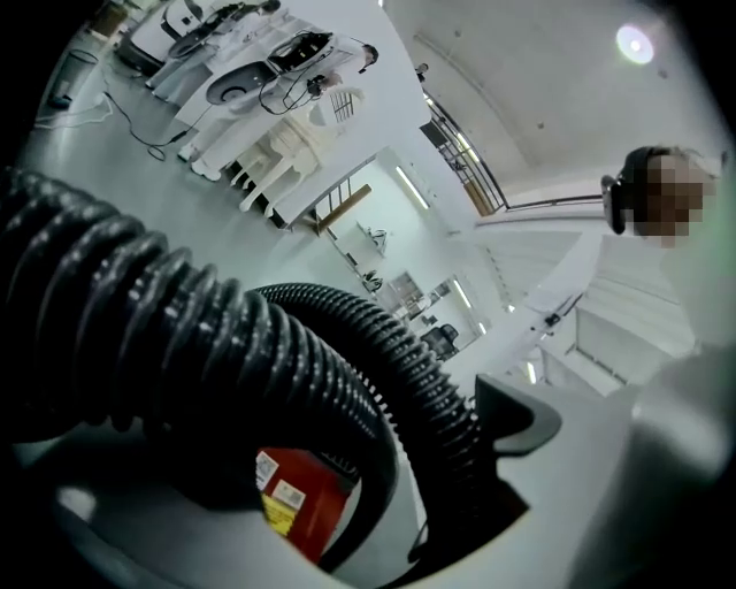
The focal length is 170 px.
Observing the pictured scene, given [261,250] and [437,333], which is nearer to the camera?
[261,250]

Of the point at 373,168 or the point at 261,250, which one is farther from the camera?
the point at 373,168

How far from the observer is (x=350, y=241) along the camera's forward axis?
399.0 cm

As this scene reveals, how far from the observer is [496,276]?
3.62m

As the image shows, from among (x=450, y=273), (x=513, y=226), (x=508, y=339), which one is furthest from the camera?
(x=450, y=273)

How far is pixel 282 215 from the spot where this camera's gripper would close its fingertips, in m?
1.96

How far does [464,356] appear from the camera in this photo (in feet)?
3.82

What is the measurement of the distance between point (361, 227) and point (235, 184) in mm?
2856

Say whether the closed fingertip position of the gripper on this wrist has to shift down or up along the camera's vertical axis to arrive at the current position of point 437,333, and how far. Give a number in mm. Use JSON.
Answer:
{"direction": "down", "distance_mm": 560}

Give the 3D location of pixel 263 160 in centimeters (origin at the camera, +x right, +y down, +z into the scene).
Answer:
(-102.8, -125.4, 123.0)

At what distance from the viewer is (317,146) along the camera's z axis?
1.38 m

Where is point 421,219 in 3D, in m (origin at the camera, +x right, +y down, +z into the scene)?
(1.269, -1.983, 4.307)

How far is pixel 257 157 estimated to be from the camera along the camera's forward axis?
3.814 feet

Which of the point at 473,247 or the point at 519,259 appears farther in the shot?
the point at 473,247

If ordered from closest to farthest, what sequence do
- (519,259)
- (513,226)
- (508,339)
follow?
(508,339), (513,226), (519,259)

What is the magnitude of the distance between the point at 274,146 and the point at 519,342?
232.8cm

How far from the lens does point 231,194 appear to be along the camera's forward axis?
1119mm

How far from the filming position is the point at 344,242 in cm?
396.6

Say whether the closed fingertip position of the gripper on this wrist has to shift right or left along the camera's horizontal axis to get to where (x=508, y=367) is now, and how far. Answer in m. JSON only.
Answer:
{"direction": "right", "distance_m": 0.940}

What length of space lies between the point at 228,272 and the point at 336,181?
55.06 inches

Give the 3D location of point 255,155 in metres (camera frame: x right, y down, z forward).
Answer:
(-1.075, -1.265, 1.156)

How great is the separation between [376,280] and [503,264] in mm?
2778

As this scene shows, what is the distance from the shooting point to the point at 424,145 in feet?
9.09

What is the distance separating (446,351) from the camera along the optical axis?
236.7cm

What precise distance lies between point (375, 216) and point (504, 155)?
16.317ft

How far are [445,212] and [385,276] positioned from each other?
2191 mm

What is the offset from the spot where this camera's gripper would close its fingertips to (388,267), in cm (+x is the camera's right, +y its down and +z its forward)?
(37.9, -75.2, 442.8)
